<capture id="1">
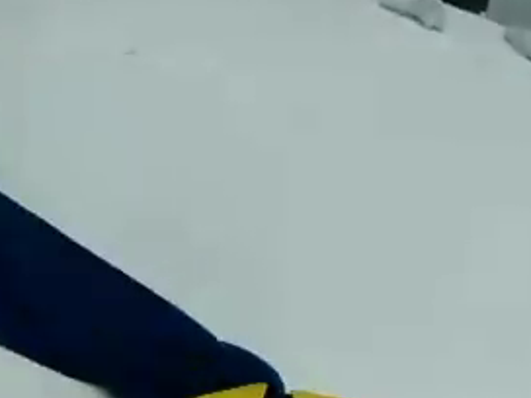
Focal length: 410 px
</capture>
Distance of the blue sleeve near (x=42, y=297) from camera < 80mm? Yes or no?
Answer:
No.
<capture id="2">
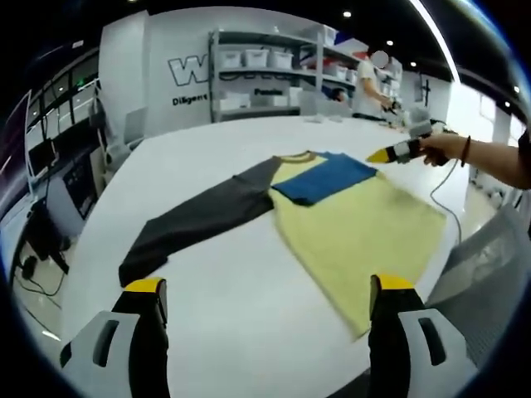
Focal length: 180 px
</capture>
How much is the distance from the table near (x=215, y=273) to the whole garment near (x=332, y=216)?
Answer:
approx 202mm
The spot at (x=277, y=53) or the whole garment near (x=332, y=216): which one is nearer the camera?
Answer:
Pretty sure it's the whole garment near (x=332, y=216).
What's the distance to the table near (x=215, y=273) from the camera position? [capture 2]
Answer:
I'd estimate 194mm.
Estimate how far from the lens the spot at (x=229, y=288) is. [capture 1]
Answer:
Estimated at 223mm.
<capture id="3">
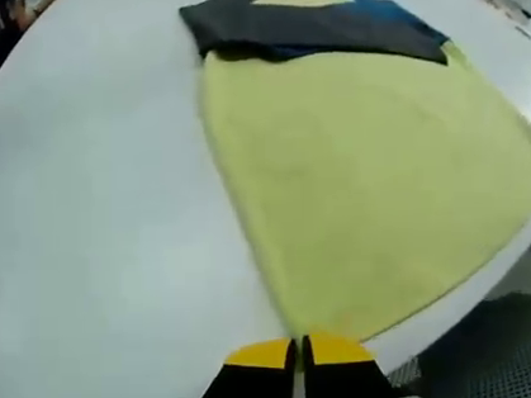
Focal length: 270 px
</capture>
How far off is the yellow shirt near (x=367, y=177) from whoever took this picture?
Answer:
Looks like 160mm.
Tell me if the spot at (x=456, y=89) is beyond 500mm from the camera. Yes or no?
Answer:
No.
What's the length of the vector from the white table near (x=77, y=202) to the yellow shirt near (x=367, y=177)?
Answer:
It's about 192mm.
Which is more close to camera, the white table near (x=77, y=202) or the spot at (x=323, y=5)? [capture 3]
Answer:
The white table near (x=77, y=202) is closer to the camera.
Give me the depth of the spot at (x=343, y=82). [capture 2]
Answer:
2341mm from the camera.
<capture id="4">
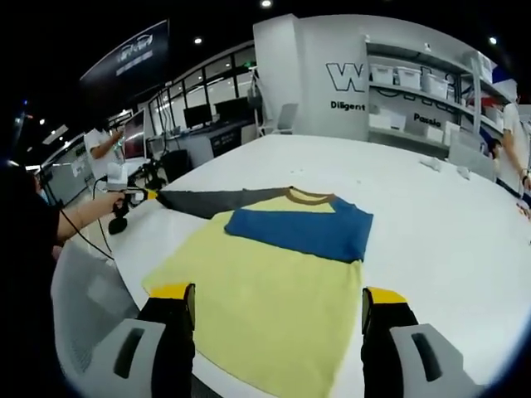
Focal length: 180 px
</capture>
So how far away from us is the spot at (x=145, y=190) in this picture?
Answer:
Looks like 418mm.
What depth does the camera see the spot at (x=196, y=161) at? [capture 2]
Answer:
Looks like 481mm.
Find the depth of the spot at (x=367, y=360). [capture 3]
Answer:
It's 78mm away.
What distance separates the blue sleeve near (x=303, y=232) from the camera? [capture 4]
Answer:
Close to 347mm.
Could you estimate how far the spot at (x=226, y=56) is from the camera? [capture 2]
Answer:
About 1565mm from the camera.
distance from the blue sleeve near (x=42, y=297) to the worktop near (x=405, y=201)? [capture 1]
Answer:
About 249mm apart.
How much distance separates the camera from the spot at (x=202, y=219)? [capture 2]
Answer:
Somewhere near 269mm.
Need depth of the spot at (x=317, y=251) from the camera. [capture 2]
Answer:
223mm or so.
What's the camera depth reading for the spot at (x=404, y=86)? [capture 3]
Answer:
Looks like 211mm.
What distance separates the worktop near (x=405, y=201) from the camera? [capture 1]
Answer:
Estimated at 295mm.
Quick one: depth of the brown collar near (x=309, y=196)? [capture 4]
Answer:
Roughly 452mm from the viewpoint.
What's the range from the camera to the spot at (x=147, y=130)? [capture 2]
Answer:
1964mm or so.
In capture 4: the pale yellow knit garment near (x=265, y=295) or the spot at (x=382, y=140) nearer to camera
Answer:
It looks like the pale yellow knit garment near (x=265, y=295) is nearer.
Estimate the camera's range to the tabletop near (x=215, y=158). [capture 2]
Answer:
About 495mm.
